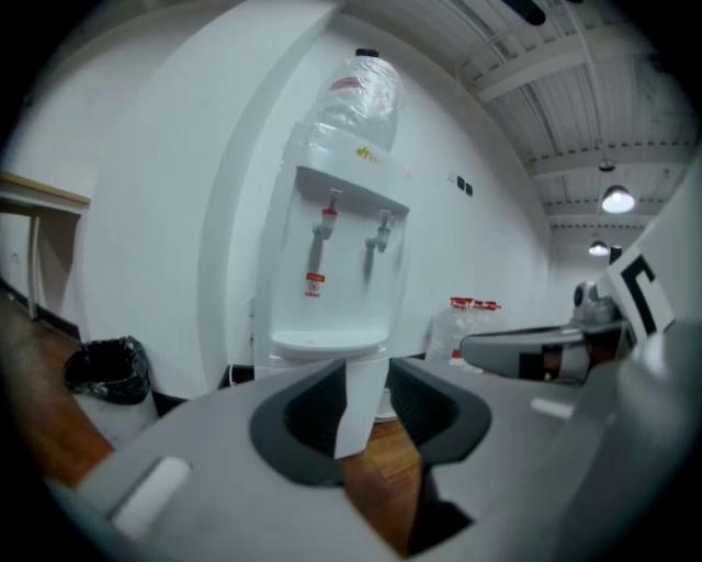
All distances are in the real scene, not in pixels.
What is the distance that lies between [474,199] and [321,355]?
1.52 meters

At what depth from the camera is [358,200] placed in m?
0.29

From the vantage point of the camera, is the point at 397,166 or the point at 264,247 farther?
the point at 397,166

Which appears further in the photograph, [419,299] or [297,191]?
[419,299]

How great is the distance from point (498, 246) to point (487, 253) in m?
0.28

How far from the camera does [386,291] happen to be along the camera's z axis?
34.6 centimetres

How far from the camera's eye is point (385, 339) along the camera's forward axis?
1.096 ft

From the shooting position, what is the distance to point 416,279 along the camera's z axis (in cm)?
87.9

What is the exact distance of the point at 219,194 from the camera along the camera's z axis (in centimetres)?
35.8

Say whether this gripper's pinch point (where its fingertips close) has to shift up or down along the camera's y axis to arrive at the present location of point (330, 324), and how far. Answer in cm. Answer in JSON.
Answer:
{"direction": "down", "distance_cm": 3.6}

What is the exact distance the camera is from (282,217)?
22.9cm

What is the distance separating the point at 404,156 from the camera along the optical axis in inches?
31.10

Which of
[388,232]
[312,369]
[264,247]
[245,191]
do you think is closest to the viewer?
[312,369]

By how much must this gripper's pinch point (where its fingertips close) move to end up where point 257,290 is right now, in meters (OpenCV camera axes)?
(-0.154, -0.035, 0.117)

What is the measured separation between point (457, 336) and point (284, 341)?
866mm

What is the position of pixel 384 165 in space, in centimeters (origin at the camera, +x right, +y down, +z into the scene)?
(5.9, -22.2, 28.6)

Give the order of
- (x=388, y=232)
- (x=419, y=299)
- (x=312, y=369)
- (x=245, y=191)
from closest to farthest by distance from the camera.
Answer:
1. (x=312, y=369)
2. (x=388, y=232)
3. (x=245, y=191)
4. (x=419, y=299)

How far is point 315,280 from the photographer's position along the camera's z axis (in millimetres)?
290

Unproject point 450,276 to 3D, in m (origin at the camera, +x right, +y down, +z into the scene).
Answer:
(0.630, -0.012, 1.001)

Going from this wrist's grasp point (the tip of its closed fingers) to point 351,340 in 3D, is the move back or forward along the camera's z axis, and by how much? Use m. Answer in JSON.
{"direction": "forward", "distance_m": 0.181}

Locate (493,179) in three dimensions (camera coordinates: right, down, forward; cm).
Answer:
(140.7, -100.3, 123.6)

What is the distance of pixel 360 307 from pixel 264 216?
1.641 ft

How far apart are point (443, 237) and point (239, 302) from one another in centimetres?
112.5

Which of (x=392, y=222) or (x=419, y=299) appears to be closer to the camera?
(x=392, y=222)

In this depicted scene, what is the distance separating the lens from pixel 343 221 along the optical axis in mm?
296

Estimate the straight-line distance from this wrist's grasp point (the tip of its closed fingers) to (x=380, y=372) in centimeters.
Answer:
30.0

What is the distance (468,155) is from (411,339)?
5.121ft
